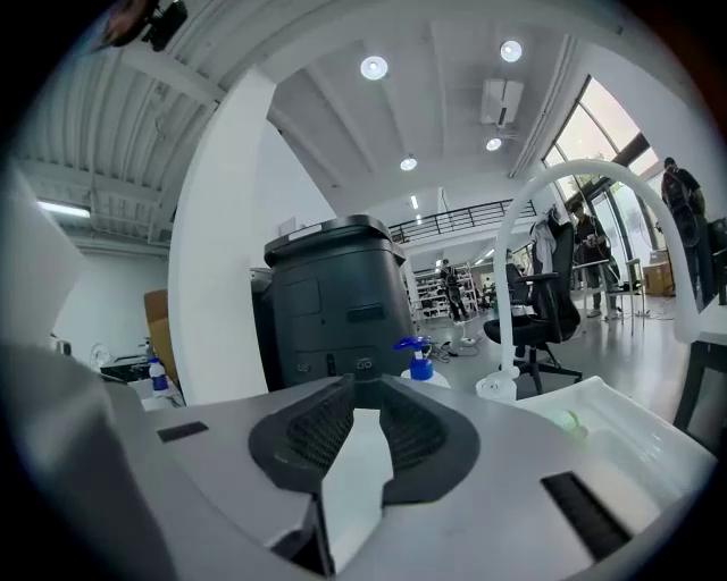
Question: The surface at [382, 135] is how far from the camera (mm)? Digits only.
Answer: 3865

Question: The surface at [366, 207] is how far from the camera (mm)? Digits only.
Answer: 5770

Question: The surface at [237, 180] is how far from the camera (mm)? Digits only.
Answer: 505

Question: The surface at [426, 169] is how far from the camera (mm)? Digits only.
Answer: 4790

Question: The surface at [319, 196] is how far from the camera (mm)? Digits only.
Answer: 3028

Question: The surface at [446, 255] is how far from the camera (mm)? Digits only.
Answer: 5437

